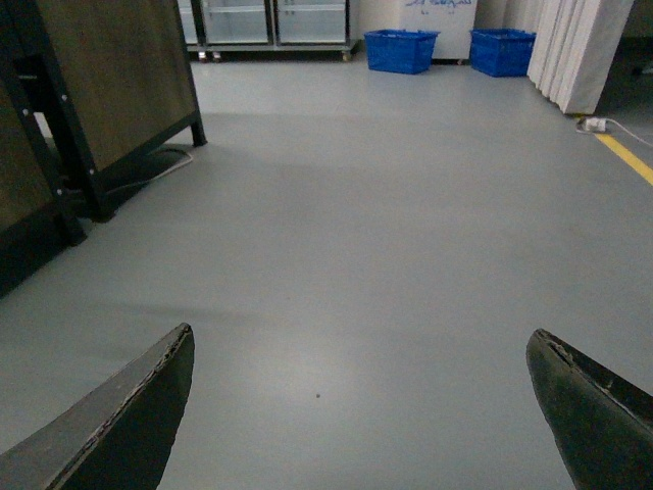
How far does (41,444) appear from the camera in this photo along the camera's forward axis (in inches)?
2.47

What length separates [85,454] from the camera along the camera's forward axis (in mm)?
62

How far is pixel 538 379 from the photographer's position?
9.5cm

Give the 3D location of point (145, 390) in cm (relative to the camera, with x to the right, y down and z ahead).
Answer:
(-3.4, 2.6, 7.6)

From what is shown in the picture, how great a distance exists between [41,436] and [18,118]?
1127mm

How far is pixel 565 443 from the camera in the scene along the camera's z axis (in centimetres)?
8.5

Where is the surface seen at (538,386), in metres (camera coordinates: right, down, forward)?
(0.050, 0.032, 0.095)

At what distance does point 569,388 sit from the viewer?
83mm

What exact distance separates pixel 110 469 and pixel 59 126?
1.25 meters

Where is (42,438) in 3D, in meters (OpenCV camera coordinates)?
(-0.045, 0.030, 0.064)

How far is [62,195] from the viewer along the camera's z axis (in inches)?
41.59

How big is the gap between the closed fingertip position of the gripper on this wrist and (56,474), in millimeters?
64

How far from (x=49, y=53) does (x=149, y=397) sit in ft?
4.04

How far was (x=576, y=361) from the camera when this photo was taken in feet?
0.28

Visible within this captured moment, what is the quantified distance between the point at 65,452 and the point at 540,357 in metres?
0.10

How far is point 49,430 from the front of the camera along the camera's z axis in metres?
0.07

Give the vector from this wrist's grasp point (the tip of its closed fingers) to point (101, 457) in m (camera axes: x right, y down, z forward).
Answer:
(-0.044, 0.011, -0.035)

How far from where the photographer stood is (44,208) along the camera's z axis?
1.00m

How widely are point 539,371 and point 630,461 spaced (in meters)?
0.03
